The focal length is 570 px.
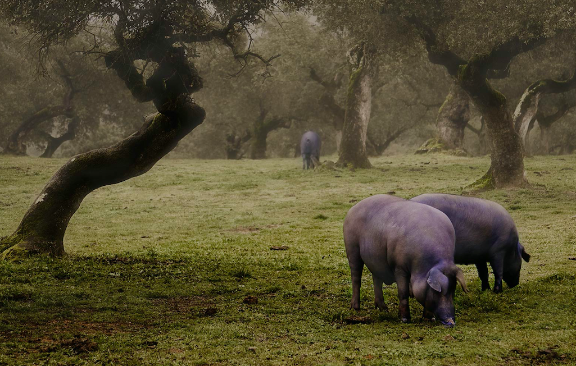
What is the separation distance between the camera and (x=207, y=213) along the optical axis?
68.3ft

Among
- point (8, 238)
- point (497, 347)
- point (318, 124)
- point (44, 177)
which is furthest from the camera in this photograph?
point (318, 124)

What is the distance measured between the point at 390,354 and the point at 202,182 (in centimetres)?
2183

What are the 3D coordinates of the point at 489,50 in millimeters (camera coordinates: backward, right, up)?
(-22281, 7851, 5165)

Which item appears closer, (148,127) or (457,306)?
(457,306)

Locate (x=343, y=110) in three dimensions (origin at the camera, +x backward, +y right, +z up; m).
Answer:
(-42.03, 4.10, 5.36)

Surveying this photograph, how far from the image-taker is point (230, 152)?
5003 cm

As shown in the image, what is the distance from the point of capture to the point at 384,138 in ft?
172

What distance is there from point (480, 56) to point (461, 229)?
14.6 meters

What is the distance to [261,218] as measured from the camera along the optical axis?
64.7 ft

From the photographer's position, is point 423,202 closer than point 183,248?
Yes

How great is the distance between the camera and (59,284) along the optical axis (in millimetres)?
10414

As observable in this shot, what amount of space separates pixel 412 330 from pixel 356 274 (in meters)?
1.56

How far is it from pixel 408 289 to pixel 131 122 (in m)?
39.4

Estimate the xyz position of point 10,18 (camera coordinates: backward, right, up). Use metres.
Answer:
(-13.89, -6.75, 4.01)

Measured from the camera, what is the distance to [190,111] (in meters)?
13.2

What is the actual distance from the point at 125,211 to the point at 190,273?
393 inches

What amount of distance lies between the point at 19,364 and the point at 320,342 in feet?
11.6

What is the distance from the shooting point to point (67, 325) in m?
8.04

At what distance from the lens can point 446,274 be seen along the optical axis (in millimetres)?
7598

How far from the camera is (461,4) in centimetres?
2209

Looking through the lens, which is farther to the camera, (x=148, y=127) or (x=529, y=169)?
(x=529, y=169)

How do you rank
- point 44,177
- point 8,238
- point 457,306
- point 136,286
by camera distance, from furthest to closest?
point 44,177 > point 8,238 > point 136,286 > point 457,306
